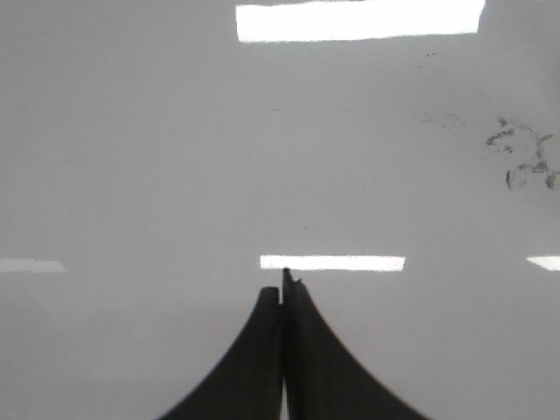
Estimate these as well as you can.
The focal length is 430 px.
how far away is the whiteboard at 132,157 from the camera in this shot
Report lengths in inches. 14.0 in
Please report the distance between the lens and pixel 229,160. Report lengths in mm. 350 mm
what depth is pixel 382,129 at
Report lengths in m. 0.349 m
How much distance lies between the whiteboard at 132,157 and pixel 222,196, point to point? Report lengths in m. 0.082 m
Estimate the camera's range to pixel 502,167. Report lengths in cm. 33.9 cm
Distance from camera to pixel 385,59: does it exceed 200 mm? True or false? true
